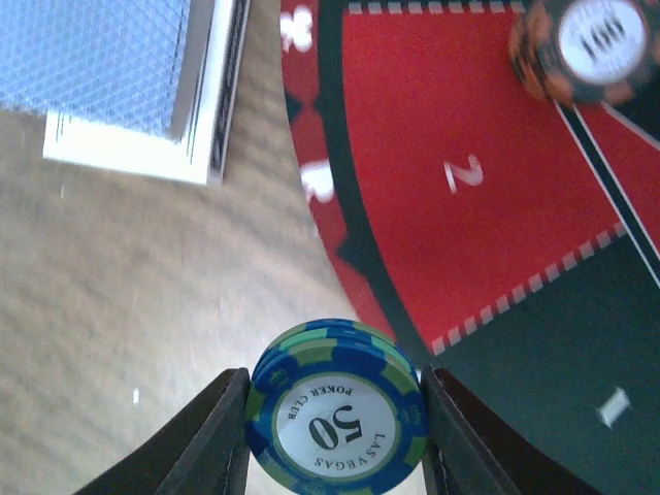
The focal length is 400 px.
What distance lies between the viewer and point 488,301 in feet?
0.52

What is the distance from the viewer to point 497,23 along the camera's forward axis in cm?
15.1

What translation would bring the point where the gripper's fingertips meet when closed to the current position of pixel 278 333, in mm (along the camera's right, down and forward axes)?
(-22, 2, 74)

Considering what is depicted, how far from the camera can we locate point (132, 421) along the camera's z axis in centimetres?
17.7

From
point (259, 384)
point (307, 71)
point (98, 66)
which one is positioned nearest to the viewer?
point (259, 384)

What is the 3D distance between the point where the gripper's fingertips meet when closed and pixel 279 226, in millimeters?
85

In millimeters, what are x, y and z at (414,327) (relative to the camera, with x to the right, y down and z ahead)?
(35, 32, 162)

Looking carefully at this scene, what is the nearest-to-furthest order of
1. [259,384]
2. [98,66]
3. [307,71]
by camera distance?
[259,384]
[98,66]
[307,71]

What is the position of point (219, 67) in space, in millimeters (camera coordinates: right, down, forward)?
(-39, -64, 143)

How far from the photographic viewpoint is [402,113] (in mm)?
156

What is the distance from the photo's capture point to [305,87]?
0.518ft

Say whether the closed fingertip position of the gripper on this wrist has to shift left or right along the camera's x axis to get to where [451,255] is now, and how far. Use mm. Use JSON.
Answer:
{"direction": "right", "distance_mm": 47}

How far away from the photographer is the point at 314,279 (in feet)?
0.55

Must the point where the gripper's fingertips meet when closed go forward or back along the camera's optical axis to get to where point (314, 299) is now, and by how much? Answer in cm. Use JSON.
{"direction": "forward", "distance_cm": 7.1}

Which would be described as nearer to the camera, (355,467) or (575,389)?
(355,467)

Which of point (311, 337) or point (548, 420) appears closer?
point (311, 337)

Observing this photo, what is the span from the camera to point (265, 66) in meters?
0.16

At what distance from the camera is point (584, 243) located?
15.5 cm

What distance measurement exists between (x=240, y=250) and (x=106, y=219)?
0.06 metres

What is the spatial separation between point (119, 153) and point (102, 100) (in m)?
0.03

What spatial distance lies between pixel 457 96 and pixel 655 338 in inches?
4.80

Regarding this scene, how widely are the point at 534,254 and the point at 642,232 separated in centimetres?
4.1

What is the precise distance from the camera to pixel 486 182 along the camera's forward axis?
15.6 cm

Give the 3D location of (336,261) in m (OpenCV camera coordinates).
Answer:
(0.004, 0.006, 0.163)

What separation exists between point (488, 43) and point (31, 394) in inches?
9.59

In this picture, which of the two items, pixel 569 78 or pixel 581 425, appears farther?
pixel 581 425

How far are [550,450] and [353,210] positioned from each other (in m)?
0.13
